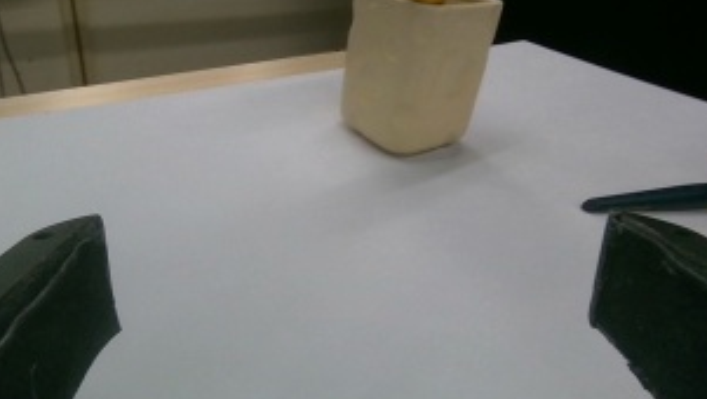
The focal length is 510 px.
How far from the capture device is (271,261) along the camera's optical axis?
26.3 centimetres

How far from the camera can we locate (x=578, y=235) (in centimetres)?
32.4

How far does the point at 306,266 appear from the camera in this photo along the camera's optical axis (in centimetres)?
26.3

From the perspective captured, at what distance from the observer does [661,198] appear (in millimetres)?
359

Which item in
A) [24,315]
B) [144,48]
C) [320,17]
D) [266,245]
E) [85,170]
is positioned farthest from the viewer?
[320,17]

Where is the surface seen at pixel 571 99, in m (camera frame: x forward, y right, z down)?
(0.532, 0.216, -0.100)

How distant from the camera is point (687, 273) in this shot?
0.251 feet

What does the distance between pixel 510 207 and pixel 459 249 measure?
2.60 inches

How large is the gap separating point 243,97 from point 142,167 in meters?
0.14

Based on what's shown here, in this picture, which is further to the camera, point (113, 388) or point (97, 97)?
point (97, 97)

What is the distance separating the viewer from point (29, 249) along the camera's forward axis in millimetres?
72

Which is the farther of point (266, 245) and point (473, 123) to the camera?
point (473, 123)

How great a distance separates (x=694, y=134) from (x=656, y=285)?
489 mm

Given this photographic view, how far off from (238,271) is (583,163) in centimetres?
29.0

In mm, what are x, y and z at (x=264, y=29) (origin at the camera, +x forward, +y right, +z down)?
(1708, -305, -578)

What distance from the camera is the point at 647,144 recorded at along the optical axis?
1.509 feet

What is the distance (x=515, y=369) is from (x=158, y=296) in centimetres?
16.3

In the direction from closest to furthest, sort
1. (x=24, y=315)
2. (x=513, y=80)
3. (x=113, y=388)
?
(x=24, y=315) → (x=113, y=388) → (x=513, y=80)

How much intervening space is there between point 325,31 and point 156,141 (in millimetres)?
1651

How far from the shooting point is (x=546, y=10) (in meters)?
1.03

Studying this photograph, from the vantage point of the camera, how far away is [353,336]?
22.9cm

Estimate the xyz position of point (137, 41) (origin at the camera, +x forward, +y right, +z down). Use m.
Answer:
(1.426, -0.630, -0.463)
